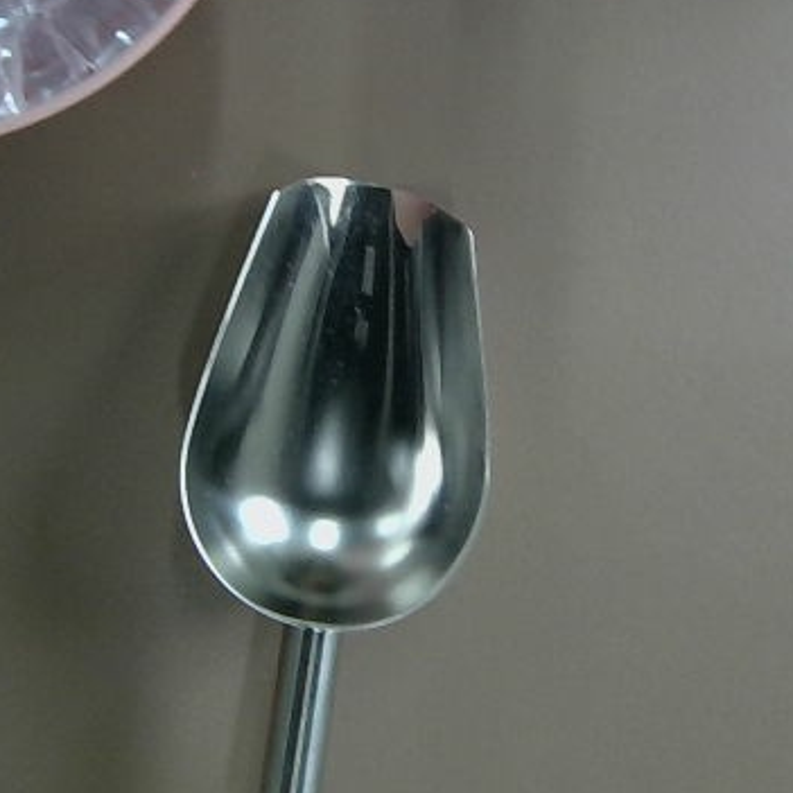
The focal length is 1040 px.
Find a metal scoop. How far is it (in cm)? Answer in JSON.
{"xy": [335, 448], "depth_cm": 33.5}
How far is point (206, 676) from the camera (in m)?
0.355
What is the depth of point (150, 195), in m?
0.359
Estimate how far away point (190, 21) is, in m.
0.365
